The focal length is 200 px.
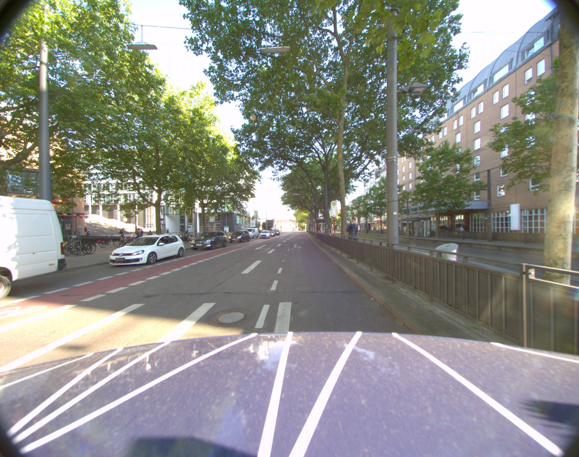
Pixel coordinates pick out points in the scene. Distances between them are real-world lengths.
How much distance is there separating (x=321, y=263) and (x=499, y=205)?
35.7 metres

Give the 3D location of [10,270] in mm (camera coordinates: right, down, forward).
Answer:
(-7009, 982, 5081)

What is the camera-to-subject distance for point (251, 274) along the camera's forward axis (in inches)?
304

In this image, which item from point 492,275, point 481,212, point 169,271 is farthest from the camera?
point 481,212

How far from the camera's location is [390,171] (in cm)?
497

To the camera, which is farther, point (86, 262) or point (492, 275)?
point (86, 262)

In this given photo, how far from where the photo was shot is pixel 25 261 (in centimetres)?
537

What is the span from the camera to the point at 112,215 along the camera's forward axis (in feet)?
204

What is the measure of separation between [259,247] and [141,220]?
2360 inches

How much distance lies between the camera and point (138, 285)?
21.7 feet

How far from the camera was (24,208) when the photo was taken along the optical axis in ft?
18.0

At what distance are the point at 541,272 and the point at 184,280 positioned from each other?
13005 millimetres

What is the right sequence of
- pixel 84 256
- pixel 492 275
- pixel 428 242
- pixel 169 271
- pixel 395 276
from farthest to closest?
pixel 428 242 → pixel 84 256 → pixel 169 271 → pixel 395 276 → pixel 492 275

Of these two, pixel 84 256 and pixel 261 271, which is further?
pixel 84 256

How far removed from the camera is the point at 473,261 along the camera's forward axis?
32.3 feet

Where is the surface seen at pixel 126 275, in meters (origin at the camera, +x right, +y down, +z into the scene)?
(-6.67, 1.80, 8.24)

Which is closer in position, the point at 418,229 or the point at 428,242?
the point at 428,242

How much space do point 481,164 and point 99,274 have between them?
154 ft

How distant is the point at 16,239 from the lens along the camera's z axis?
5.23 m

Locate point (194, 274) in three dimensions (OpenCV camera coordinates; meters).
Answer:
(-3.79, 1.73, 8.01)

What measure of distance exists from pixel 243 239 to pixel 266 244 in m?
6.42

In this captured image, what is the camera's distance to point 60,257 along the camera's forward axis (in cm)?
619

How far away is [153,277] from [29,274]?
2986 millimetres
